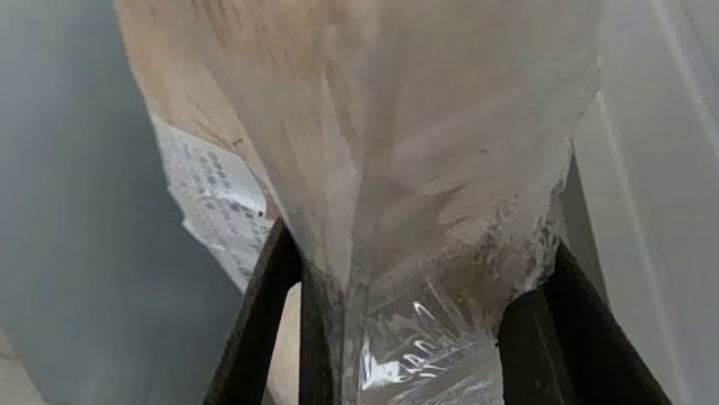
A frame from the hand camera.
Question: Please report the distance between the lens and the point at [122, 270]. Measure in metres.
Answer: Around 0.800 metres

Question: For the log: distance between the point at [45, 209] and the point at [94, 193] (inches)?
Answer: Around 2.5 inches

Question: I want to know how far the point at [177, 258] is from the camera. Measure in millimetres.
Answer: Around 777 millimetres

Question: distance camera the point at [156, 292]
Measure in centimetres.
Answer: Around 82.8 centimetres

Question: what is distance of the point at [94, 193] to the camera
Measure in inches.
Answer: Around 28.0 inches

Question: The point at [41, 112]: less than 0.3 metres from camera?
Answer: No

